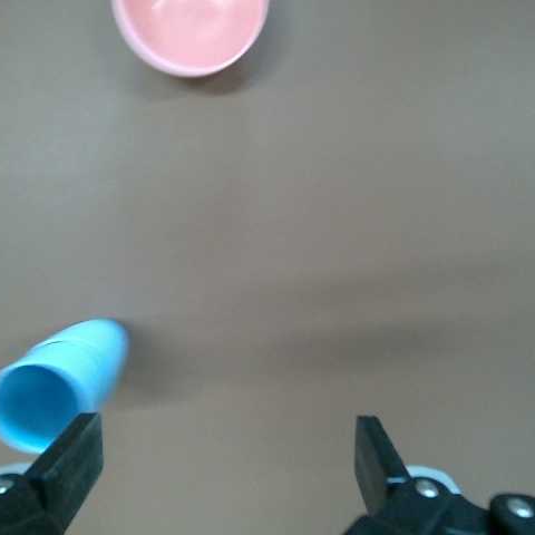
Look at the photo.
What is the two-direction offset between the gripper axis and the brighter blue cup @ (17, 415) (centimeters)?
18.6 centimeters to the left, 8.0 centimeters down.

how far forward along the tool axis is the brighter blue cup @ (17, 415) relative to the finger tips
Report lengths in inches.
7.0 inches.

